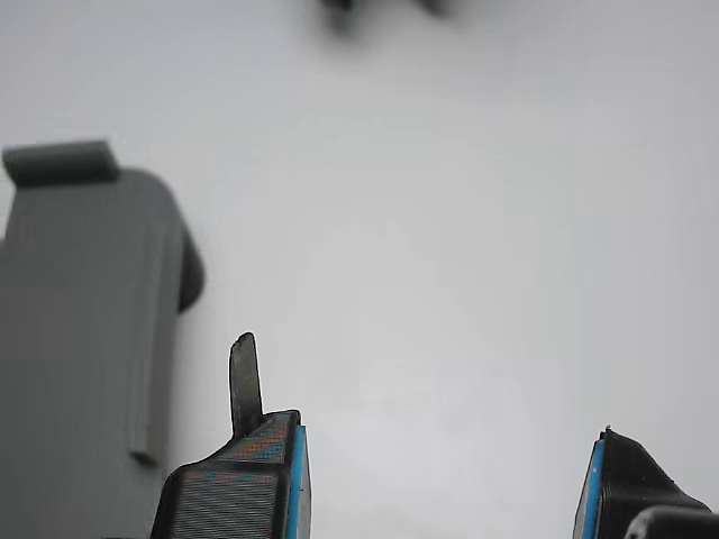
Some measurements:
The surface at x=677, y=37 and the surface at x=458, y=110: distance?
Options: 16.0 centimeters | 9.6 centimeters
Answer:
16.0 centimeters
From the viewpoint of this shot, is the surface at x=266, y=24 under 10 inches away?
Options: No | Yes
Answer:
No
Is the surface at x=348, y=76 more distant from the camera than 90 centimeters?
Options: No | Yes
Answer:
No
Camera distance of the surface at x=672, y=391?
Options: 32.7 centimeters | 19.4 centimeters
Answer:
32.7 centimeters
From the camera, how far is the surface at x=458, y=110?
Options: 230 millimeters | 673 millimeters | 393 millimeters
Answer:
393 millimeters
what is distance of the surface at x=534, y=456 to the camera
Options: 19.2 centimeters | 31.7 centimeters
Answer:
31.7 centimeters
